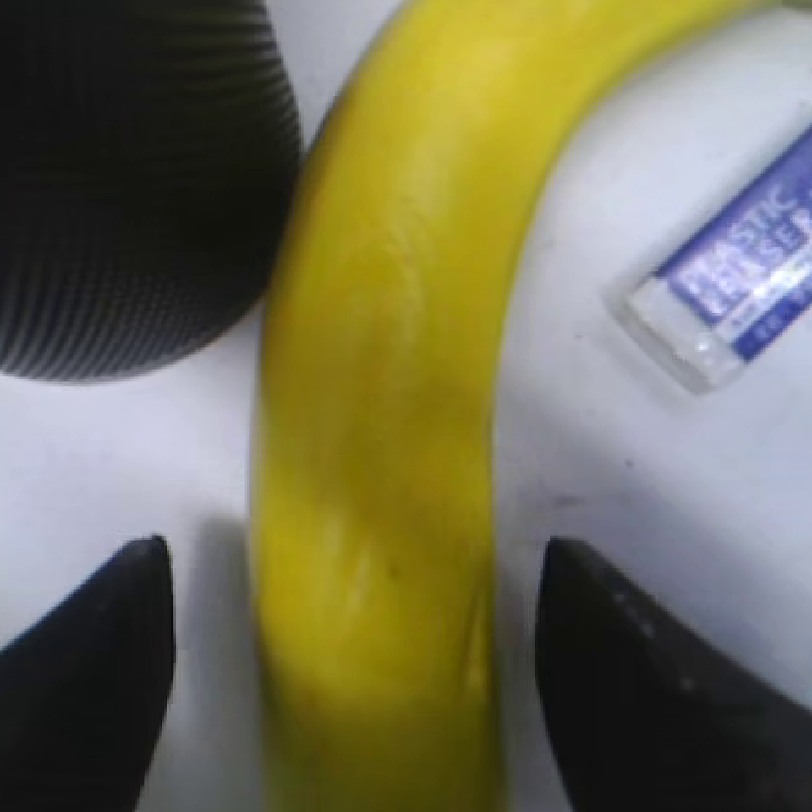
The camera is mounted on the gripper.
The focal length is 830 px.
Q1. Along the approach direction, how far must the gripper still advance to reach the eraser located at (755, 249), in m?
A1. 0.031 metres or so.

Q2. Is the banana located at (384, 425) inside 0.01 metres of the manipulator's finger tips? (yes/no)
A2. No.

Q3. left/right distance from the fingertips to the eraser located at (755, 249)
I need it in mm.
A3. 63 millimetres right to line up with the eraser located at (755, 249).

